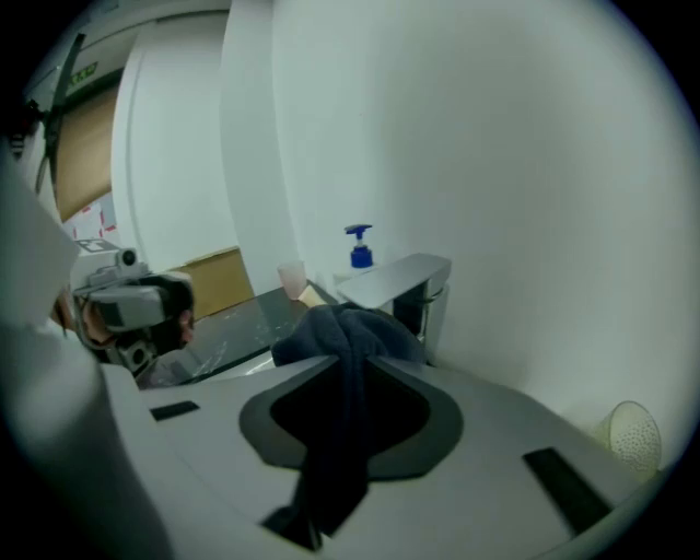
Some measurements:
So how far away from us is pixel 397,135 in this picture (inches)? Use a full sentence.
The range from the camera to pixel 397,135 is 6.8 in.
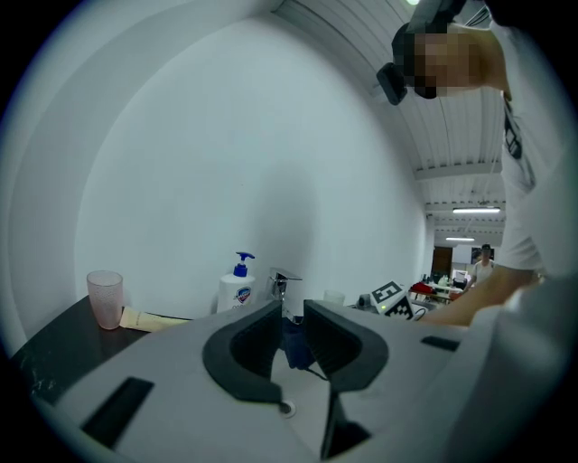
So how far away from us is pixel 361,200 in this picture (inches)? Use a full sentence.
The range from the camera to pixel 361,200 is 27.1 in.
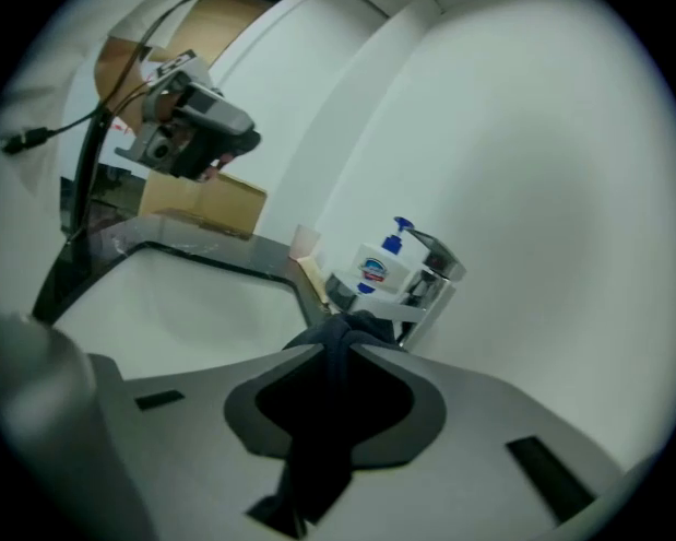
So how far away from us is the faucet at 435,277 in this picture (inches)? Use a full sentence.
The range from the camera to the faucet at 435,277 is 6.4 in.
